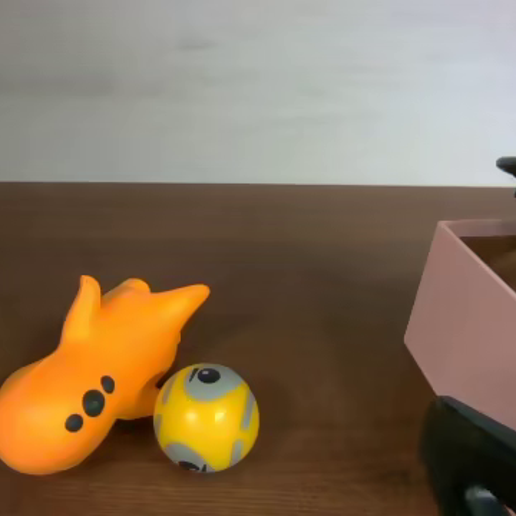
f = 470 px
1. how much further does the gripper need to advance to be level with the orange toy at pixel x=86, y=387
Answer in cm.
Around 12.2 cm forward.
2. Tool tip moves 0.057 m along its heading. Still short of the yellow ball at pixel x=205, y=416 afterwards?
yep
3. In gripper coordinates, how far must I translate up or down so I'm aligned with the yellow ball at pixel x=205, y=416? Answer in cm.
Move the gripper 10.2 cm down.
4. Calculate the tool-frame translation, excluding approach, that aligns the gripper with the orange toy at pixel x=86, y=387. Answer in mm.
Move the gripper 63 mm left and 99 mm down.
